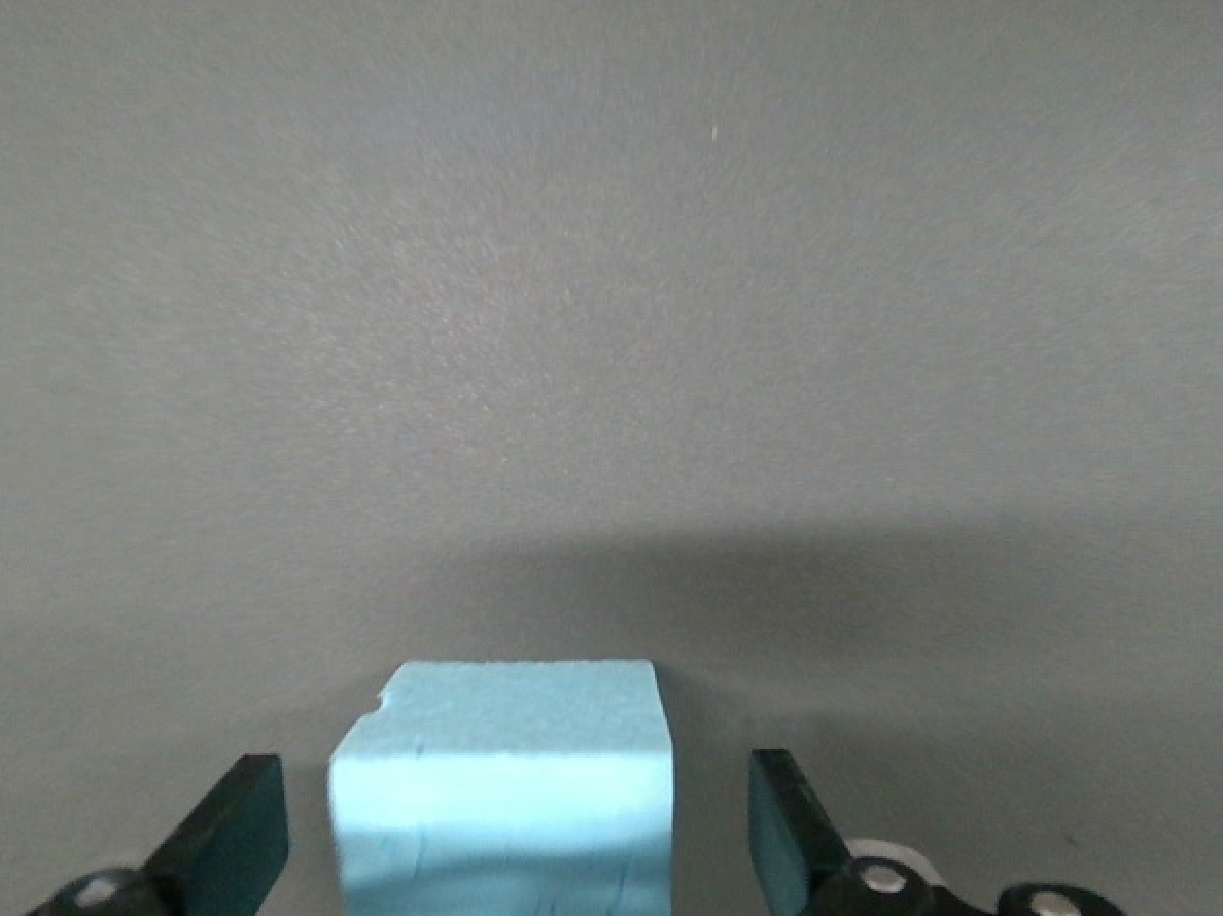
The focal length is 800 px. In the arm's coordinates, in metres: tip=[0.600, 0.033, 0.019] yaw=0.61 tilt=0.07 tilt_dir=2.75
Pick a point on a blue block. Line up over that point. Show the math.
Blue block: at (501, 824)
Spot straight below the gripper: (520, 804)
Offset right in the picture ≈ 0.000 m
Offset up in the picture ≈ 0.011 m (measured in the arm's xy plane; from this camera angle, the point appears below the landing spot)
Picture right, in the arm's axes = (cos(yaw), sin(yaw)) = (cos(0.61), sin(0.61)) = (0.820, 0.573)
Picture up, in the arm's axes = (-sin(yaw), cos(yaw)) = (-0.573, 0.820)
Move = offset right * picture right + offset up * picture up = 0.000 * (0.820, 0.573) + 0.011 * (-0.573, 0.820) = (-0.006, 0.009) m
Goal = tip + move = (0.600, 0.033) + (-0.006, 0.009) = (0.594, 0.042) m
Distance to move = sqrt((-0.006)^2 + 0.009^2) = 0.011 m
Lined up already (within 0.02 m)? 0.011 < 0.02, so yes
